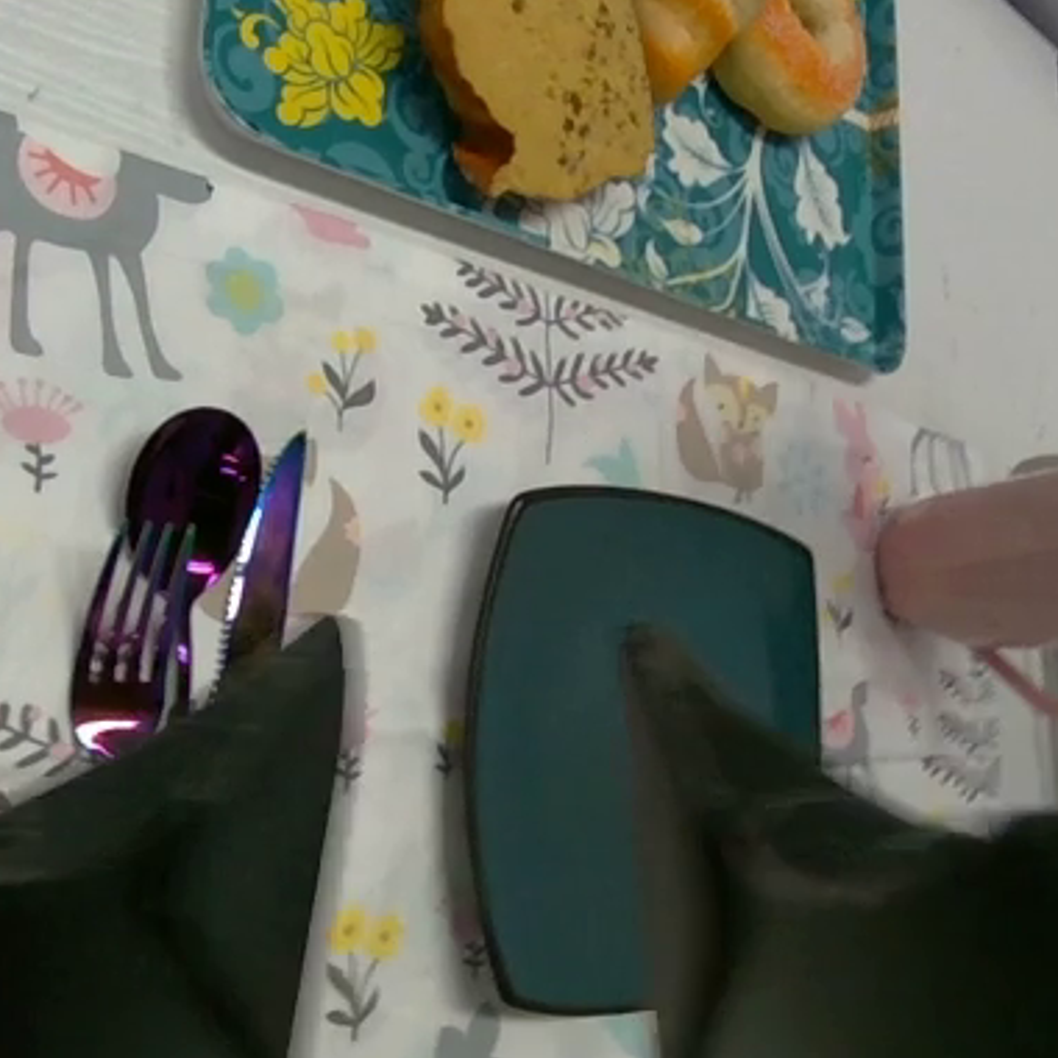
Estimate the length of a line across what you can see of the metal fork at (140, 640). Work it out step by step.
Actual size ~ 2.5 cm
Edge pixels: (85, 627), (177, 649)
Size in the image = sqrt((177 - 85)**2 + (649 - 627)**2) = 95 px
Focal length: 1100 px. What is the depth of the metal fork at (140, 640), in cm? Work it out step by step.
Depth = focal length * actual size / size in the image = 1100 * 2.5 / 95 = 28.9 cm
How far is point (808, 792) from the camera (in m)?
0.086
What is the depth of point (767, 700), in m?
0.446
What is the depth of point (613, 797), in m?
0.393
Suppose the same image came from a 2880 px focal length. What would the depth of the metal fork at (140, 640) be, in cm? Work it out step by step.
Depth = focal length * actual size / size in the image = 2880 * 2.5 / 95 = 75.8 cm
